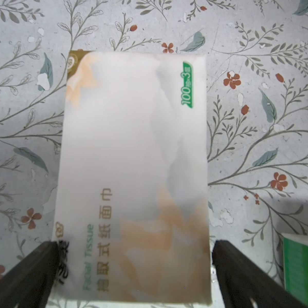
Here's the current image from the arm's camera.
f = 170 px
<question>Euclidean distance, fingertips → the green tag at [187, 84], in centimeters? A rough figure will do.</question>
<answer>9 centimeters</answer>
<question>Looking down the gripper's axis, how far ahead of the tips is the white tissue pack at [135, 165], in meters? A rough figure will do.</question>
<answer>0.02 meters</answer>
